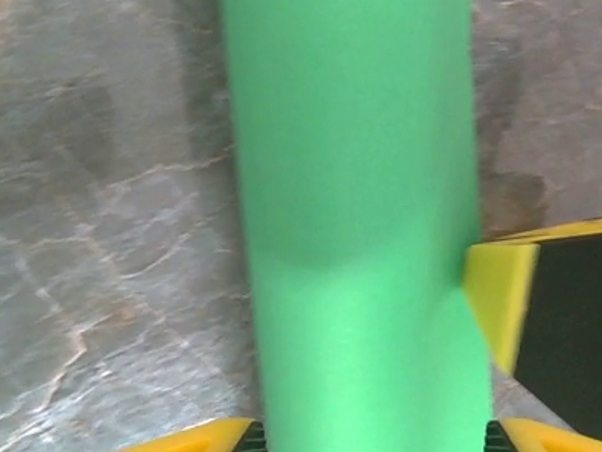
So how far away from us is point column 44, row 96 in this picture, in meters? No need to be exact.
0.13 metres
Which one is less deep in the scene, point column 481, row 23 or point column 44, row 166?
Point column 44, row 166
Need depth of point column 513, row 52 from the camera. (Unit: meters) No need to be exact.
0.18 metres
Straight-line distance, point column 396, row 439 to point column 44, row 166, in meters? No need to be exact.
0.11 metres
